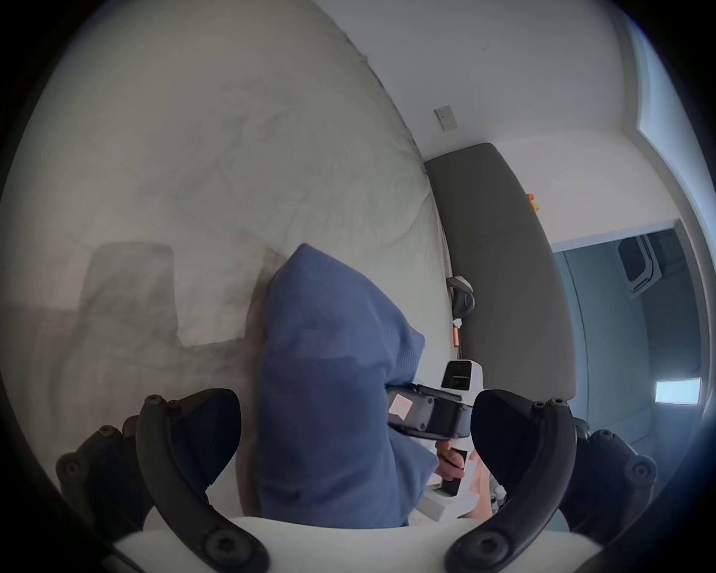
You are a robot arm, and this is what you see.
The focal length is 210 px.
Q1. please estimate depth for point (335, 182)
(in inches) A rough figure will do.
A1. Around 9 in.

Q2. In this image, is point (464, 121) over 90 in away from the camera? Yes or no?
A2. No.

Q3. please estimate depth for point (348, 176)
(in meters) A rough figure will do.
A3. It's roughly 0.25 m from the lens.

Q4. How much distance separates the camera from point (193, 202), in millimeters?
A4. 88 mm, roughly.

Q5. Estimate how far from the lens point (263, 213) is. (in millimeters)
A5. Around 131 mm.

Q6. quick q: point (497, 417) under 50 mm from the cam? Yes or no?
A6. No.

